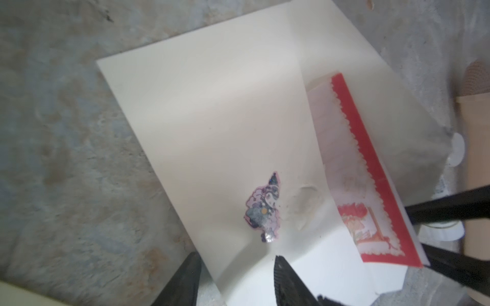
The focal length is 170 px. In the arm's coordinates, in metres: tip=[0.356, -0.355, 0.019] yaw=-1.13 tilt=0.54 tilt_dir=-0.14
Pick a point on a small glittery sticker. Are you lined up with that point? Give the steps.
Small glittery sticker: at (261, 216)
Where the gripper would land: (230, 254)
Error right in the picture ≈ 0.020 m
Error up in the picture ≈ 0.019 m
Picture right, in the arm's axes = (cos(yaw), sin(yaw)) = (cos(-1.13), sin(-1.13)) = (0.427, -0.904)
Picture up, in the arm's axes = (-sin(yaw), cos(yaw)) = (0.904, 0.427)
Move = error right * picture right + error up * picture up = 0.020 * (0.427, -0.904) + 0.019 * (0.904, 0.427) = (0.026, -0.010) m
Target = tip + move = (0.356, -0.355) + (0.026, -0.010) = (0.382, -0.365) m
Length of the move = sqrt(0.026^2 + (-0.010)^2) = 0.028 m
Lined up (within 0.02 m)? 0.028 >= 0.02, so no
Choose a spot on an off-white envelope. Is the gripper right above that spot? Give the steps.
Off-white envelope: at (208, 90)
Where the gripper would land: (230, 254)
Error right in the picture ≈ -0.013 m
Error up in the picture ≈ 0.087 m
Picture right, in the arm's axes = (cos(yaw), sin(yaw)) = (cos(-1.13), sin(-1.13)) = (0.427, -0.904)
Picture up, in the arm's axes = (-sin(yaw), cos(yaw)) = (0.904, 0.427)
Move = error right * picture right + error up * picture up = -0.013 * (0.427, -0.904) + 0.087 * (0.904, 0.427) = (0.073, 0.049) m
Target = tip + move = (0.356, -0.355) + (0.073, 0.049) = (0.429, -0.306) m
Length of the move = sqrt(0.073^2 + 0.049^2) = 0.088 m
Lined up (within 0.02 m)? 0.088 >= 0.02, so no
